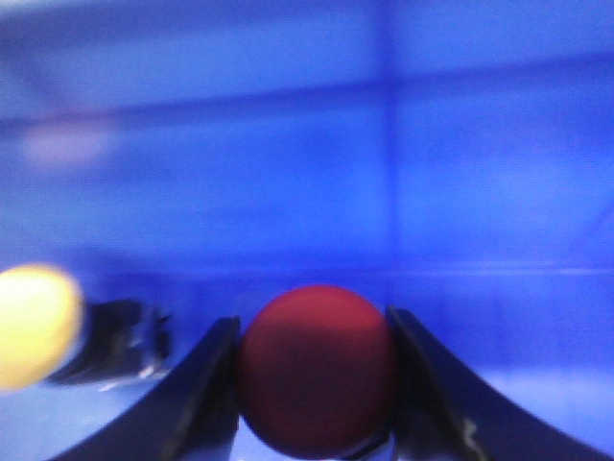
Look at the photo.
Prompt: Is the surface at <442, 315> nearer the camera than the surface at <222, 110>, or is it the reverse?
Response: The surface at <222, 110>

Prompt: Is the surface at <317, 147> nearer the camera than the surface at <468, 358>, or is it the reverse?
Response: The surface at <317, 147>

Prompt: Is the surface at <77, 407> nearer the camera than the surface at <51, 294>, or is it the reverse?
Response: The surface at <51, 294>

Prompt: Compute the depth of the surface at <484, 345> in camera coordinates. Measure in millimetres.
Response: ~186 mm

